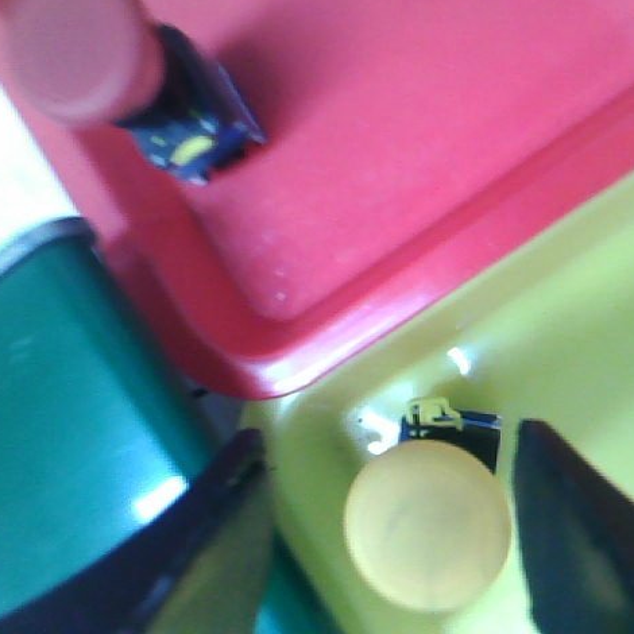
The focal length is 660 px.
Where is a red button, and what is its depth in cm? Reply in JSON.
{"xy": [74, 47], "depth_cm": 16.0}
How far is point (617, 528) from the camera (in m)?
0.079
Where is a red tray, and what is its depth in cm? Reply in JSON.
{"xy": [499, 135], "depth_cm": 21.8}
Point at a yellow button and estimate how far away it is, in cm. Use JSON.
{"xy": [426, 524], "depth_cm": 15.0}
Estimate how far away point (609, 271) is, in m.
0.213
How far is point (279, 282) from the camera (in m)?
0.231
